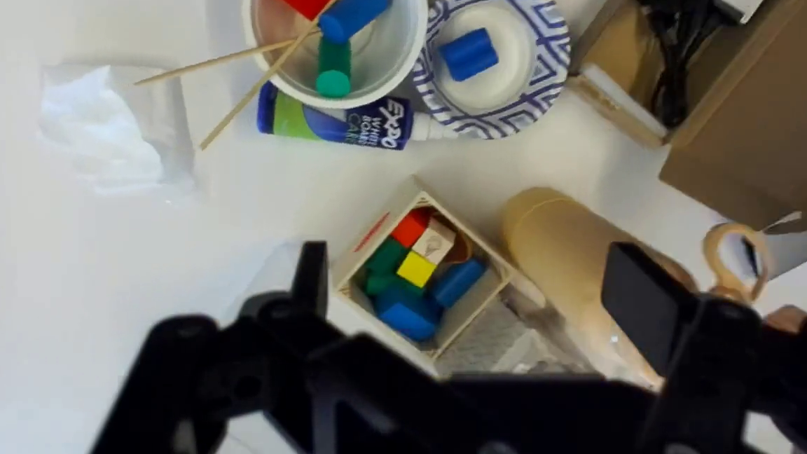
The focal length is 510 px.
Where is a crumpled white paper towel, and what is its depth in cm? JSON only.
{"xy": [120, 132], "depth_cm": 49.4}
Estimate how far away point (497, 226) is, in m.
0.570
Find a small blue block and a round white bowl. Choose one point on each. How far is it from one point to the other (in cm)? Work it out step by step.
Small blue block: pixel (468, 54), depth ~ 48.8 cm
Round white bowl: pixel (403, 40), depth ~ 46.5 cm
Difference in the image plane ~ 6.4 cm
Depth difference = 48.8 - 46.5 = 2.3 cm
Distance = sqrt(difference in the image plane**2 + depth difference**2) = sqrt(6.4**2 + 2.3**2) = 6.8 cm
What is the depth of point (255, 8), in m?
0.441
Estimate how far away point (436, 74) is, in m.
0.514
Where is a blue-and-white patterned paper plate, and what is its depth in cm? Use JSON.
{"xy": [549, 65], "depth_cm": 50.4}
